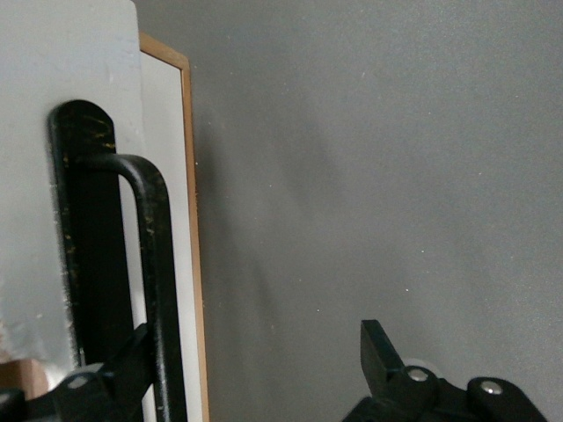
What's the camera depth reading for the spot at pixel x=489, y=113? 22.7 cm
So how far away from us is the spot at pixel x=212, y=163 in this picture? 29.2 cm
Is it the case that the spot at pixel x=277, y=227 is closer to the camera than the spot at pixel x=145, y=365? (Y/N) N
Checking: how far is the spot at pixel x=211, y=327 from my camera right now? 31.6 cm
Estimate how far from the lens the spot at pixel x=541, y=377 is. 24.1 cm
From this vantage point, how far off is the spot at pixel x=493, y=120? 22.7 cm
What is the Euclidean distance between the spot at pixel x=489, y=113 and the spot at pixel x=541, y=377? 19.0 cm
